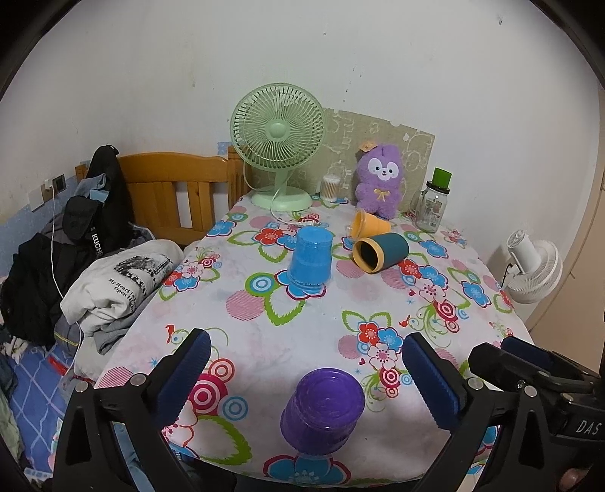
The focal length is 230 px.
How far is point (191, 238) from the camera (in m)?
0.837
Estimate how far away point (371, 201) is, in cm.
61.7
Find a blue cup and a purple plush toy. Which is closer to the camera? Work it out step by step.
Blue cup: pixel (309, 268), depth ≈ 34.4 cm
Purple plush toy: pixel (379, 168), depth ≈ 59.2 cm
Depths: 34.4 < 59.2
Closer: blue cup
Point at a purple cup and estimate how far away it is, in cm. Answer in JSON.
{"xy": [324, 409], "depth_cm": 14.1}
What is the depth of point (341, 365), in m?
0.257
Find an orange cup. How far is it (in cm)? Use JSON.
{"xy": [366, 224], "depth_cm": 45.7}
